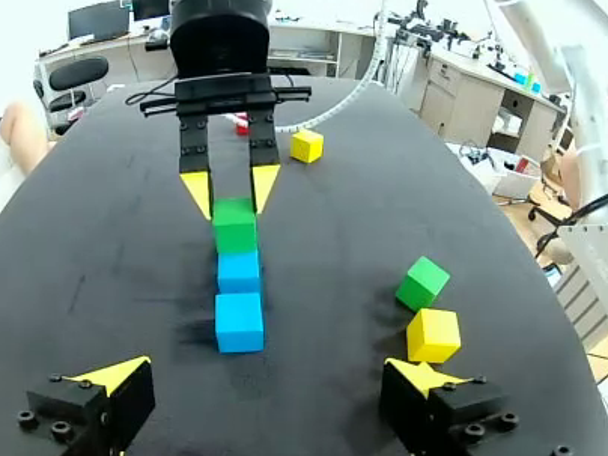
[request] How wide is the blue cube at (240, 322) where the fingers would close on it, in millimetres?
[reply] About 30 mm.
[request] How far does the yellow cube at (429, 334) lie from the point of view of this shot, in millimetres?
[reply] About 193 mm.
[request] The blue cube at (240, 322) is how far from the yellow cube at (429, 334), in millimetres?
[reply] About 130 mm.
